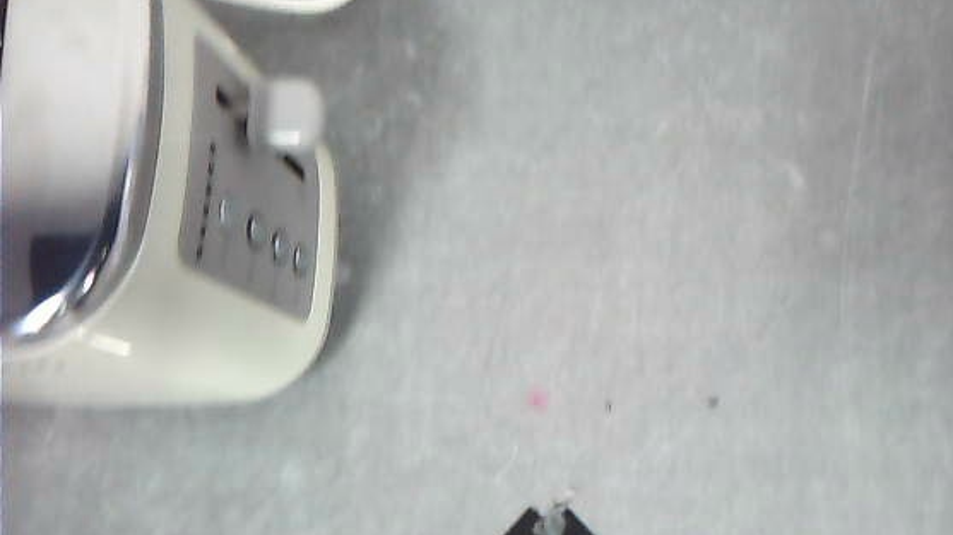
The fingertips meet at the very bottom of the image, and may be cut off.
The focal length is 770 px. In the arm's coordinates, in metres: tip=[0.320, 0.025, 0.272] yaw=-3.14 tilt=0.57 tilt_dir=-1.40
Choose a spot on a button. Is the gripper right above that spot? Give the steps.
Button: pixel (279, 245)
Spot straight below the gripper: (610, 525)
Gap right in the picture ≈ -0.137 m
Gap up in the picture ≈ 0.115 m
Picture right, in the arm's axes = (cos(yaw), sin(yaw)) = (cos(-3.14), sin(-3.14)) = (-1.000, -0.002)
Picture up, in the arm's axes = (-sin(yaw), cos(yaw)) = (0.002, -1.000)
Move = gap right × picture right + gap up × picture up = -0.137 × (-1.000, -0.002) + 0.115 × (0.002, -1.000) = (0.137, -0.115) m
Goal = tip + move = (0.320, 0.025) + (0.137, -0.115) = (0.457, -0.090) m
Distance to move = √(0.137² + (-0.115)²) = 0.179 m
Lined up (within 0.02 m)? 0.179 ≥ 0.02, so no
